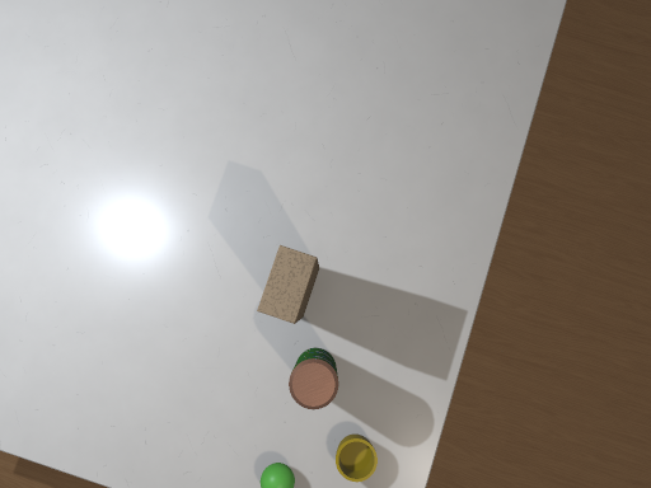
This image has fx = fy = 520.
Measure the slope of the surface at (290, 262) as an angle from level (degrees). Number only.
0
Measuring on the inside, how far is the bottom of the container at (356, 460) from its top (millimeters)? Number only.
25
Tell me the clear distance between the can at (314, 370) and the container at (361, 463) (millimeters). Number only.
66
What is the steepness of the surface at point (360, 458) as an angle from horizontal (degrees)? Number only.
0
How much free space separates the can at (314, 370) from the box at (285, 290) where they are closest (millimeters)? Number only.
41
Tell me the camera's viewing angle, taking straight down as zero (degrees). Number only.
6
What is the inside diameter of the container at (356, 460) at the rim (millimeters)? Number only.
44
